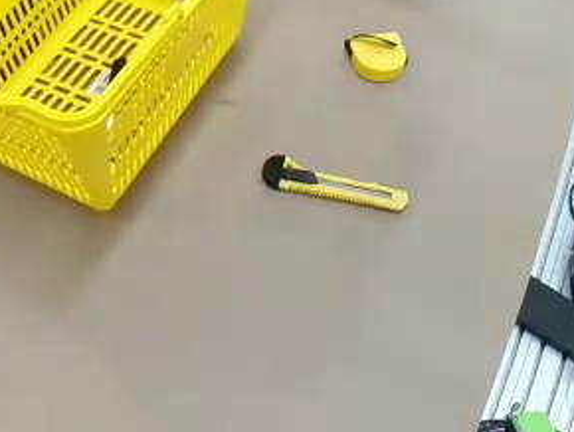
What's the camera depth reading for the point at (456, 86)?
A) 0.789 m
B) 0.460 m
A
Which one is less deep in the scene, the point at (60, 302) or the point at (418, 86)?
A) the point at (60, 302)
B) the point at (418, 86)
A
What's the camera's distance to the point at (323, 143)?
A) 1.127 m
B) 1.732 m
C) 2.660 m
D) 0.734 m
D
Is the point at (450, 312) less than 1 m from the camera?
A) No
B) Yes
B
